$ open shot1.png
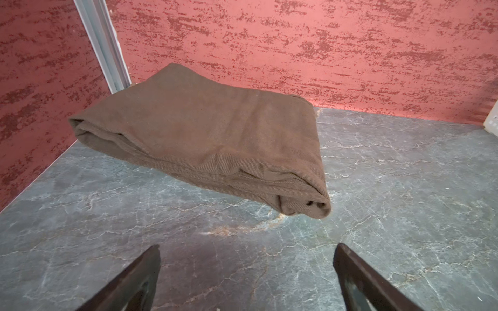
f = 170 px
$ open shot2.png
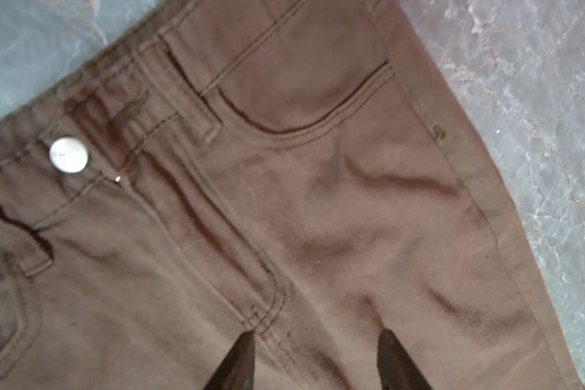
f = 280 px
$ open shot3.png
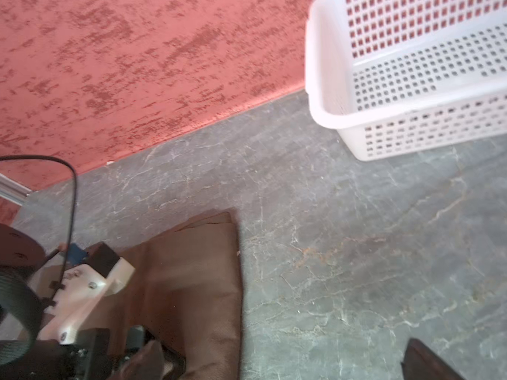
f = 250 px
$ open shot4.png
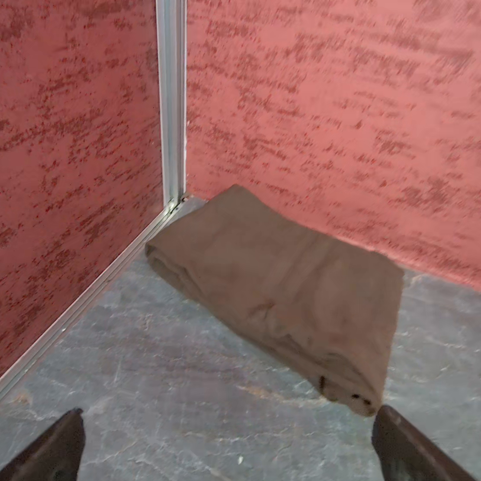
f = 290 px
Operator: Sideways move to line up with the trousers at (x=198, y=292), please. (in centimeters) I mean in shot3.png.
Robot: 10.3 centimetres left
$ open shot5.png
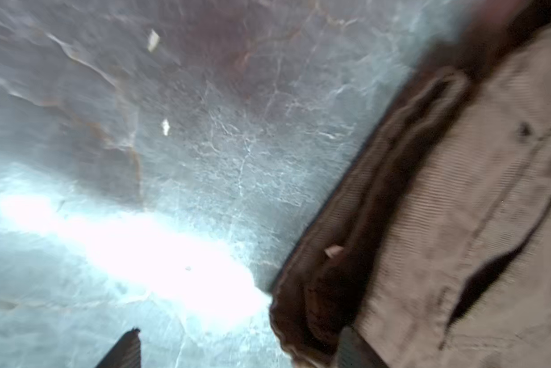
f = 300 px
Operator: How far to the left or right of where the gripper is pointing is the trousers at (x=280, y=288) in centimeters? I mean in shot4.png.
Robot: 7.6 centimetres right
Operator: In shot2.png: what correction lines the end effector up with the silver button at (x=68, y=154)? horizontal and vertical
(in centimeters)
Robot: 12.6 centimetres left / 3.8 centimetres up
